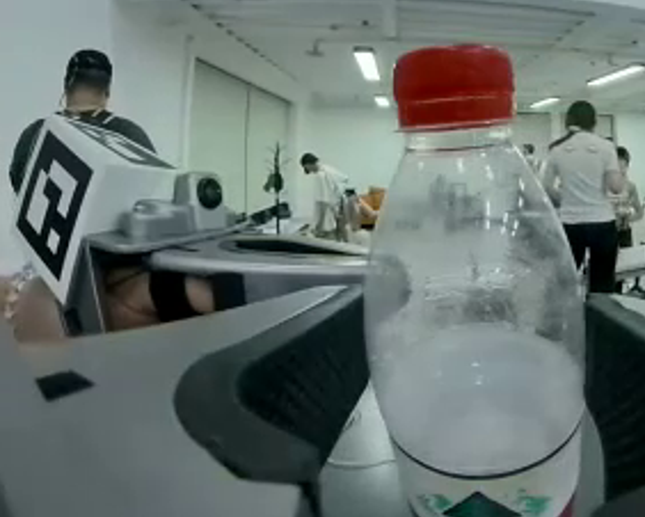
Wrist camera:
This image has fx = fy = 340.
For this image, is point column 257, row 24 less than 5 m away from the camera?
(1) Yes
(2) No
(1) Yes

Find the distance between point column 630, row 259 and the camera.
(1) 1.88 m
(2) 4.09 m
(1) 1.88 m

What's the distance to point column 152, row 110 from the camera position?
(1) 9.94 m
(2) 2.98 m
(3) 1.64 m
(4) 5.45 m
(2) 2.98 m

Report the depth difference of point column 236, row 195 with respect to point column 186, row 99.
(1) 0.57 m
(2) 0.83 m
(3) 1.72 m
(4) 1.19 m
(3) 1.72 m

